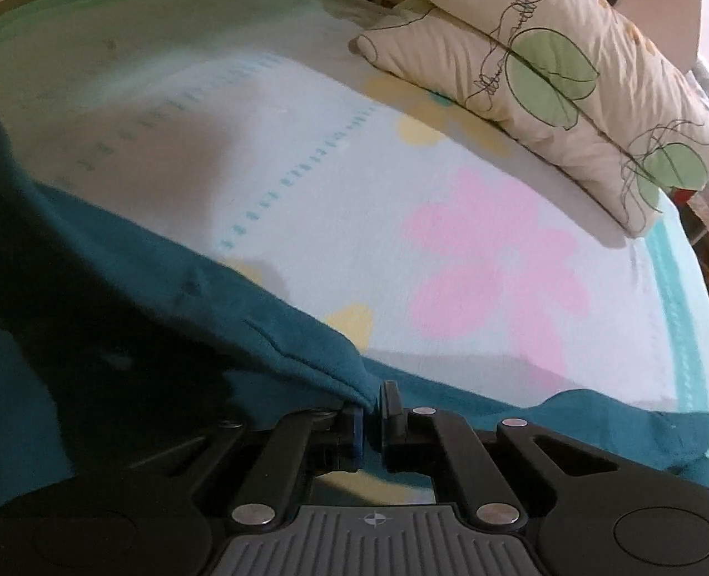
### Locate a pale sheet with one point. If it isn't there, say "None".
[322, 110]

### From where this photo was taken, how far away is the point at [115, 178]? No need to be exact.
around 29 cm

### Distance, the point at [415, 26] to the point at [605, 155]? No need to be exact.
around 34 cm

